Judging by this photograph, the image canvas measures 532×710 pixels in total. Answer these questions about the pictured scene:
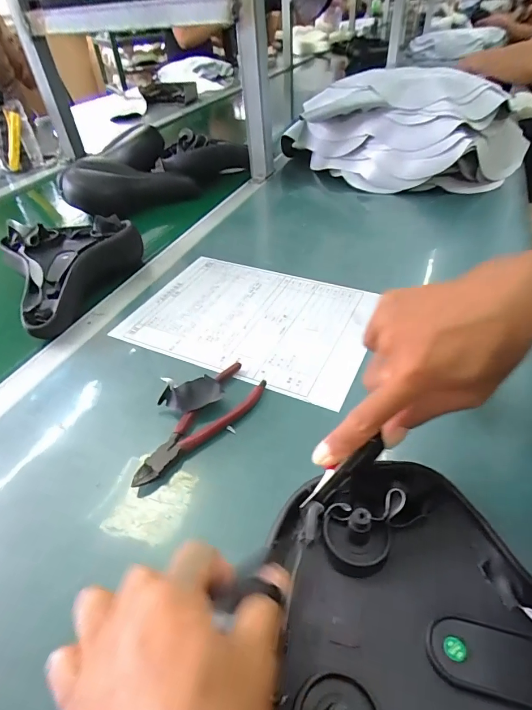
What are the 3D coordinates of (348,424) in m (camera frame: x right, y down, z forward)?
(0.047, 0.040, 0.226)

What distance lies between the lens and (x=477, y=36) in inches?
80.12

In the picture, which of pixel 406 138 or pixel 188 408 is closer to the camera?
pixel 188 408

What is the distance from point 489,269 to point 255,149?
71.9cm

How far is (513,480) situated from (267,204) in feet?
2.116

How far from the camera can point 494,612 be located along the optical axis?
0.689 ft

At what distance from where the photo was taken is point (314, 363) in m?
0.428

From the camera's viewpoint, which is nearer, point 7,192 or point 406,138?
point 406,138

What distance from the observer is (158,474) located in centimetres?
32.8

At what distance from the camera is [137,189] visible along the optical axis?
0.786m

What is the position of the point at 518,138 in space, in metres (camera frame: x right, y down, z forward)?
(0.569, -0.486, 0.887)

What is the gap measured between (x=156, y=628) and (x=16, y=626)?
192 millimetres

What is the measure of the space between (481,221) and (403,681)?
0.814m

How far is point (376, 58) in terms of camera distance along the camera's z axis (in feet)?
7.346

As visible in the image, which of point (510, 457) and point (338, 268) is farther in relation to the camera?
point (338, 268)

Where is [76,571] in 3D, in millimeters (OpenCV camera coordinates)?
(-136, 156, 283)

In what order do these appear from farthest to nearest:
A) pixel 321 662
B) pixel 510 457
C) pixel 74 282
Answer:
pixel 74 282 → pixel 510 457 → pixel 321 662

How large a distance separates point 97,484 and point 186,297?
0.276 m

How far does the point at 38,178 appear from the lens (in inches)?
40.93

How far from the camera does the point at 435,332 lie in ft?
0.681

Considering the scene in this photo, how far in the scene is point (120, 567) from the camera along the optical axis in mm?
281

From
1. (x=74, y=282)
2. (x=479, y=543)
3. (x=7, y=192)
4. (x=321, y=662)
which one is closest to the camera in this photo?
(x=321, y=662)

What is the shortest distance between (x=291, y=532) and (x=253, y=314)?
29.9cm
